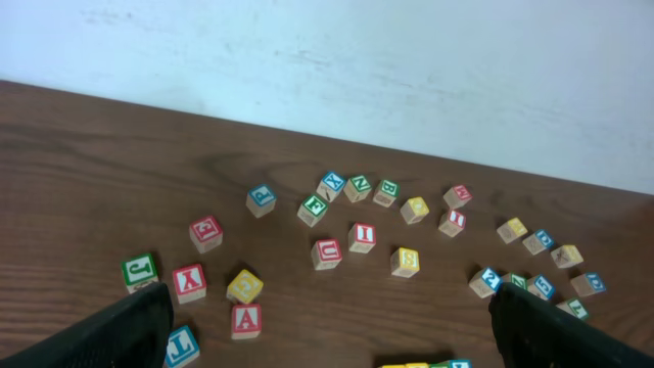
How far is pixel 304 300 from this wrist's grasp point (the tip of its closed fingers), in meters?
0.35

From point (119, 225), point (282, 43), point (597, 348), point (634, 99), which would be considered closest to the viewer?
point (597, 348)

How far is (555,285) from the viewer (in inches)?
22.21

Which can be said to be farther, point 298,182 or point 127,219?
point 298,182

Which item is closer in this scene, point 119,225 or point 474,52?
point 119,225

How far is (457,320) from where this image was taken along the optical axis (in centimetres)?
47.0

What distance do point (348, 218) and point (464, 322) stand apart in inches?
8.76

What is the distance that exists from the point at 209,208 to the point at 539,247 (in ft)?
1.80

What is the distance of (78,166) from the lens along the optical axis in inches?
17.14

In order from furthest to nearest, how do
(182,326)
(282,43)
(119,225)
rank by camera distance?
(282,43) → (119,225) → (182,326)

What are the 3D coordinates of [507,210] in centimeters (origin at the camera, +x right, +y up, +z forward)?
(34.5, -5.0, 64.1)

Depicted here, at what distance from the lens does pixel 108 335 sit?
6.9 centimetres

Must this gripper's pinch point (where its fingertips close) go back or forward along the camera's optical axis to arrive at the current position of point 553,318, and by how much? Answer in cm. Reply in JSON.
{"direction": "back", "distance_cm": 2.4}

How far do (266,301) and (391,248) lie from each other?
0.672ft

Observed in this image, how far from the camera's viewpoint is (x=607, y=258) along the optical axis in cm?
64.9

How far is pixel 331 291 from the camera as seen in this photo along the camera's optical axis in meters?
0.44

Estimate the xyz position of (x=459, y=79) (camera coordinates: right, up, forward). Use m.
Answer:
(0.206, 0.167, 0.523)

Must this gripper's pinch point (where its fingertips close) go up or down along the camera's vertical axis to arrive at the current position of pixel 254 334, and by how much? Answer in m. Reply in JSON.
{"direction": "down", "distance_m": 0.133}

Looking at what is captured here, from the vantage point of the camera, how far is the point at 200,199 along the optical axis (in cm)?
46.1

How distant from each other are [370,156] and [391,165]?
0.04 m

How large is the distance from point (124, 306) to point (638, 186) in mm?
1085

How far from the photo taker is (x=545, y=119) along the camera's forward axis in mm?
604

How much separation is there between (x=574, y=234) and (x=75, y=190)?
857 millimetres

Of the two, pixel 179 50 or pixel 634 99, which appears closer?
pixel 179 50

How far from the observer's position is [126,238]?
0.40m

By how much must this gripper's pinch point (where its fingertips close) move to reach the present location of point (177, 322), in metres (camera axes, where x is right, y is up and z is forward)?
(-0.168, -0.120, 0.271)

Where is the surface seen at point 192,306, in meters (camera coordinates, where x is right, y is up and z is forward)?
(-0.157, -0.140, 0.380)
